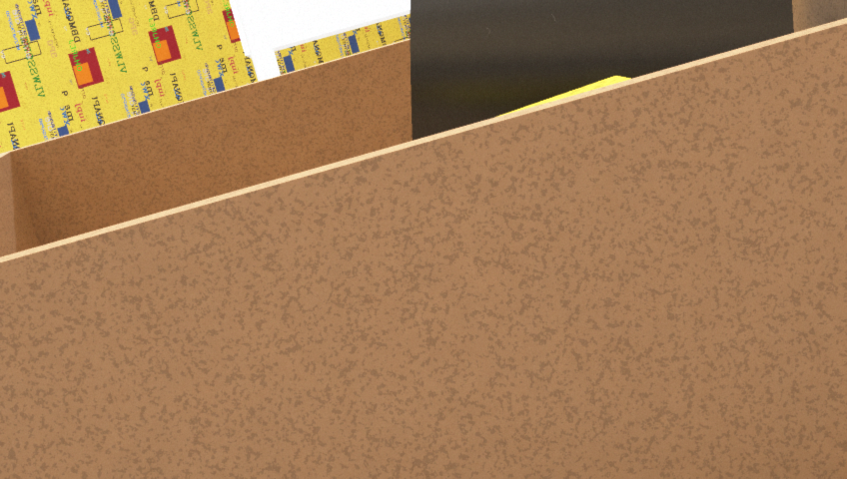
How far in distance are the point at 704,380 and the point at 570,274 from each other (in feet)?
0.085

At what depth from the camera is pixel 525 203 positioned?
0.957ft

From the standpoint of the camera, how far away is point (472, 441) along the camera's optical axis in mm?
296

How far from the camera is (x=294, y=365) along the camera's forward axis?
29.2cm

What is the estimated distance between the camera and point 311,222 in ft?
0.951

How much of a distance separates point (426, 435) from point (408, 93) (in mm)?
374

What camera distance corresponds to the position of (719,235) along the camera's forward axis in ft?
0.966

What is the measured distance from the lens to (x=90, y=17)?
444.4 centimetres

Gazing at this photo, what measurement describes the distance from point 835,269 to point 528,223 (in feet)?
0.153

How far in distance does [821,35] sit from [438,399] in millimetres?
78

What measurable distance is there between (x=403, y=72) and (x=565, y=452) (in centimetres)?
37.4

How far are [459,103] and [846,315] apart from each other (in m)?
0.237

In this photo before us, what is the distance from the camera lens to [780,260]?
0.296m

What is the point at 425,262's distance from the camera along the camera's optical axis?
0.957ft

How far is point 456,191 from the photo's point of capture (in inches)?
11.45

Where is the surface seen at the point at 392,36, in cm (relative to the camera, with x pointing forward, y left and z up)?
(516.0, 8.1, 52.6)

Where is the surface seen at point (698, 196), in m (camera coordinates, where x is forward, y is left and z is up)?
(0.293, -0.041, 0.006)

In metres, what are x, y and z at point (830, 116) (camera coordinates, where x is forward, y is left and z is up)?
(0.293, -0.060, 0.018)
